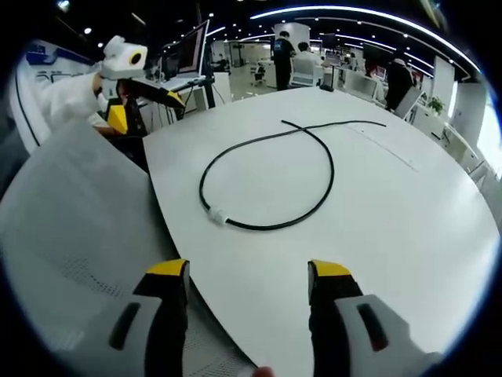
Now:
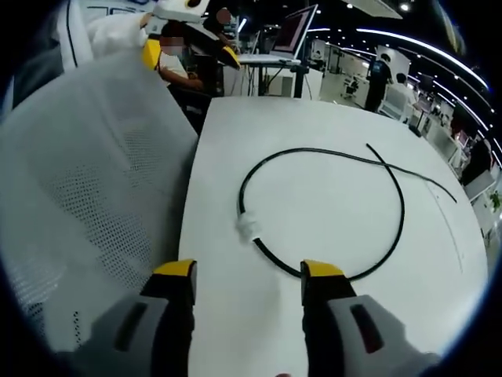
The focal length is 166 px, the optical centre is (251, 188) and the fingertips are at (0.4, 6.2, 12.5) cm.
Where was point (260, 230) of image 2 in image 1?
[226, 213]
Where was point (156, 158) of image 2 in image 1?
[128, 204]
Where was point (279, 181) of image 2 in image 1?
[225, 177]
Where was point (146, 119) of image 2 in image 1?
[107, 174]
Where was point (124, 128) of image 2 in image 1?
[95, 188]
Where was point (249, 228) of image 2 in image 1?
[219, 215]
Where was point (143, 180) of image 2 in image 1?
[126, 226]
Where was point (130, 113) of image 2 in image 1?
[94, 174]
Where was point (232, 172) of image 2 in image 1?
[188, 187]
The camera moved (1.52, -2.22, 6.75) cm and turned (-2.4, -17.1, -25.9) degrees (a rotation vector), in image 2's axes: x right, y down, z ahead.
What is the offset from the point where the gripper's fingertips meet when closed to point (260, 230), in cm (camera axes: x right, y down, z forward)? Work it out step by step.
Match in image 1: (226, 213)
Lens distortion: small
Without the rotation = (226, 213) rotated by (2.4, 17.1, 25.9) degrees = (267, 204)
Disparity in y = 204 - 230 = -26 px
Pixels from centre = 204 - 188 = 16 px
Depth = (focal length * move down - pixels from centre * move ahead) / disparity = (166 * (-2.22) - 16 * 6.75) / (-26) = (-368.52 - 108) / (-26) = -476.52 / (-26) = 18.3 cm
Right of the camera = (x - centre x) * depth / focal length = (260 - 251) * 18.3 / 166 = 1.0 cm
Down from the camera = (y - centre y) * depth / focal length = (230 - 188) * 18.3 / 166 = 4.6 cm
Offset = (right, down, depth) - fingertips = (1.0, 4.6, 18.3) - (0.4, 6.2, 12.5) = (0.6, -1.6, 5.8) cm
Would the fingertips close on that exact spot? no
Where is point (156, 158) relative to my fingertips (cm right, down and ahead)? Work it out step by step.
Match in image 1: (128, 204)
Lens distortion: too large to triangulate
Depth by eye ≈ 21.7 cm
Right of the camera ≈ -14.3 cm
Down from the camera ≈ -4.6 cm
Offset = (right, down, depth) - fingertips = (-14.3, -4.6, 21.7) - (0.4, 6.2, 12.5) = (-14.7, -10.8, 9.2) cm
Would the fingertips close on that exact spot? no
